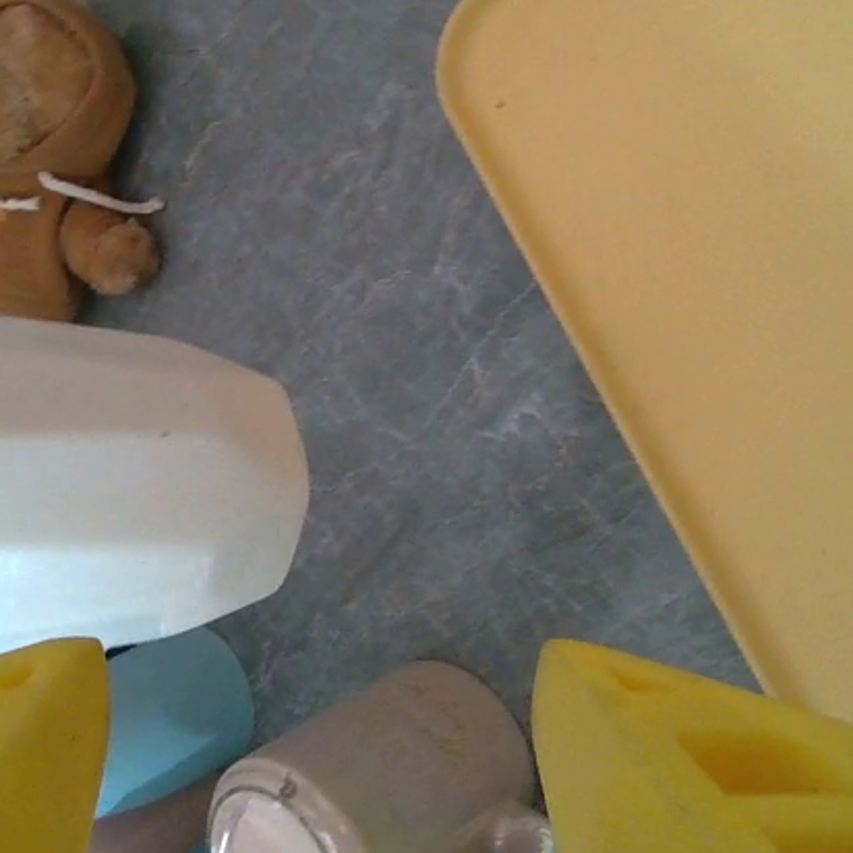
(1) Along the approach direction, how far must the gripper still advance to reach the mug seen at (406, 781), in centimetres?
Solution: About 13.5 cm along the axis.
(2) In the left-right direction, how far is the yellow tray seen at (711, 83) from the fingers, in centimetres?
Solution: About 13.5 cm to the right.
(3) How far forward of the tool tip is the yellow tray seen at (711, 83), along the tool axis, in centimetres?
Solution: Looks like 22.5 cm.
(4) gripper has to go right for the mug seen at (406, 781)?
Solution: yes
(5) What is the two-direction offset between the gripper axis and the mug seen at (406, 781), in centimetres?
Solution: Move the gripper 3.2 cm to the right and 19.6 cm down.
